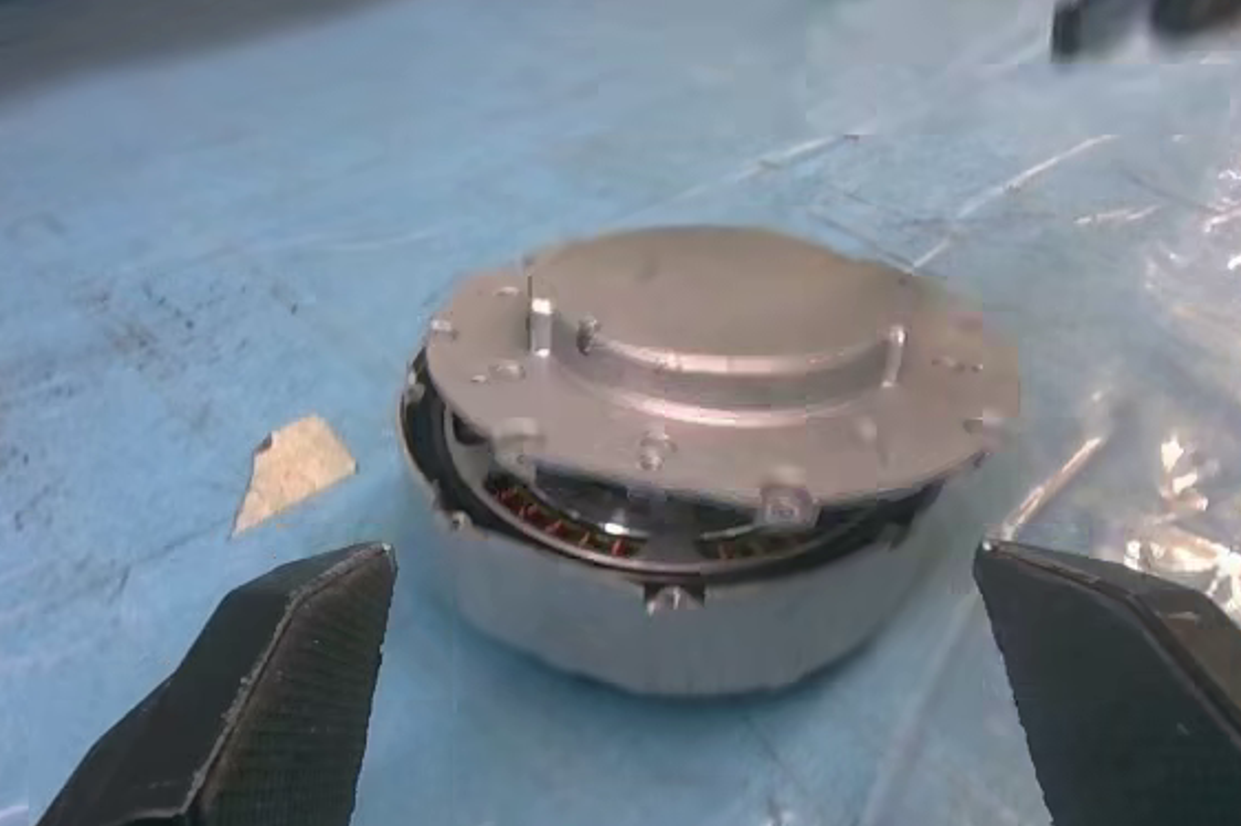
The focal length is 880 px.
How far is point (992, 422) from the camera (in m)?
0.124
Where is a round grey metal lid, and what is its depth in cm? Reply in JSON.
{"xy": [762, 369], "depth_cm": 12.1}
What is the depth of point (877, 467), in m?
0.116
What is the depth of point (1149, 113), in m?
0.327
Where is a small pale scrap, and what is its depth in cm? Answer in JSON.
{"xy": [301, 458], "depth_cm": 18.8}
